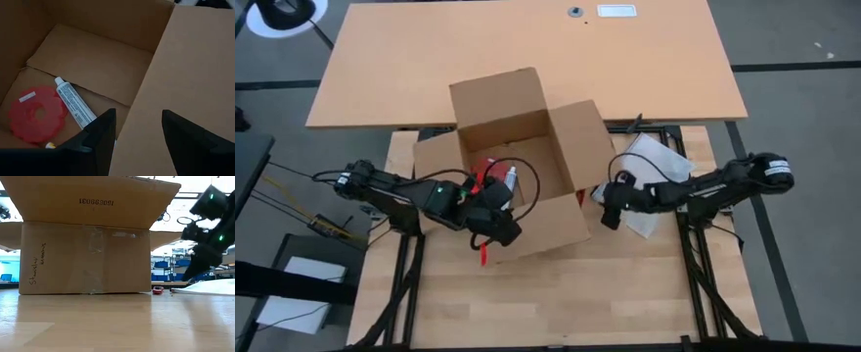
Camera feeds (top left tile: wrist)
1. How far away from the viewer does the white tube at (x=72, y=102) sit? Report lengths in centimetres.
32.8
2. Current distance from fingertips to the red round disc at (x=35, y=112)? Report lengths in centimetres.
30.6
3. Is the white tube at (x=72, y=102) on the gripper's right or left side?
left
